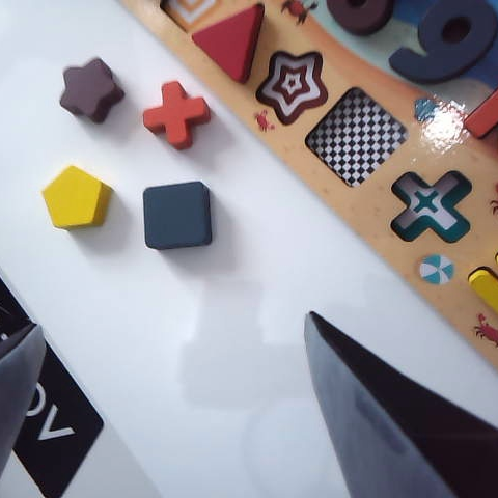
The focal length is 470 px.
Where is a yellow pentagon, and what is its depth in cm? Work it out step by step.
Pixel: (77, 196)
Opposite edges: (46, 185), (104, 217)
Span in pixels = √((104 − 46)² + (217 − 185)²) = 66 px
Real span ≈ 3.8 cm
Distance = focal length × real span ÷ span in pixels = 470 × 3.8 ÷ 66 = 27.1 cm
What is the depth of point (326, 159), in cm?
23.9
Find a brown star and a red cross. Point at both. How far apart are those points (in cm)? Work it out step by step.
Brown star: pixel (91, 90), depth ≈ 27.3 cm
Red cross: pixel (175, 113), depth ≈ 25.9 cm
Offset across the image ≈ 5.2 cm
Depth offset = 27.3 − 25.9 = 1.4 cm
Straight-line distance = √(offset across the image² + depth offset²) = √(5.2² + 1.4²) = 5.4 cm
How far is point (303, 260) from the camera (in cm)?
24.4
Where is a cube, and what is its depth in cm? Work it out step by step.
Pixel: (178, 215)
Opposite edges: (144, 218), (211, 213)
Span in pixels = √((211 − 144)² + (218 − 213)²) = 67 px
Real span ≈ 3.6 cm
Distance = focal length × real span ÷ span in pixels = 470 × 3.6 ÷ 67 = 25.3 cm
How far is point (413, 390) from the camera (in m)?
0.08
